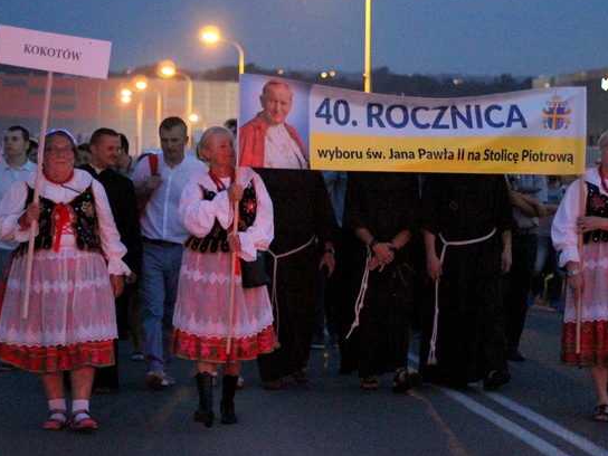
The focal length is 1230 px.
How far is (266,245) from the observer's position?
8190 millimetres

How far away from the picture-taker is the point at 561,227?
8.57 m

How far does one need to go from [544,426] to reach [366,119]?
115 inches

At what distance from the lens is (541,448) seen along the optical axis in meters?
7.31

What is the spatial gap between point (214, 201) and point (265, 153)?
1.27 metres

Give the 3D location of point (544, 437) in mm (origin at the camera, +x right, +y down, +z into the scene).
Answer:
(1504, 1309, 7664)

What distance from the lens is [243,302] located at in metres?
8.10

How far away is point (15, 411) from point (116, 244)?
1.64 m

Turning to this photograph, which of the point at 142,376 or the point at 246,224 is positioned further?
the point at 142,376

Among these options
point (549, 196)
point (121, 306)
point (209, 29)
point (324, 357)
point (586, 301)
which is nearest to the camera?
point (586, 301)

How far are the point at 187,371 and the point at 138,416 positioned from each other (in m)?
2.50

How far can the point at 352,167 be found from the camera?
958 centimetres

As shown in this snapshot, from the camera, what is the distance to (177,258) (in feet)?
33.7

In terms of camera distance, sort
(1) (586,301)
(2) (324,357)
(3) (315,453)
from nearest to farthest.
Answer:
(3) (315,453) → (1) (586,301) → (2) (324,357)

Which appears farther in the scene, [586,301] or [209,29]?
[209,29]

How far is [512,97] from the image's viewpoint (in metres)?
9.66

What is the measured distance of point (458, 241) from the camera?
9920 millimetres

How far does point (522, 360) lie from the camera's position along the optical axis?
1175 cm

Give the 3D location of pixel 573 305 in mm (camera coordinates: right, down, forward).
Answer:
(1903, 548, 8649)

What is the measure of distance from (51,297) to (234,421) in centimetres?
148

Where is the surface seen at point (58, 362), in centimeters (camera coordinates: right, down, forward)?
(-158, 87, 795)

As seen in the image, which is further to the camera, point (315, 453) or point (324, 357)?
point (324, 357)

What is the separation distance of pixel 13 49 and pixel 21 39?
9 cm
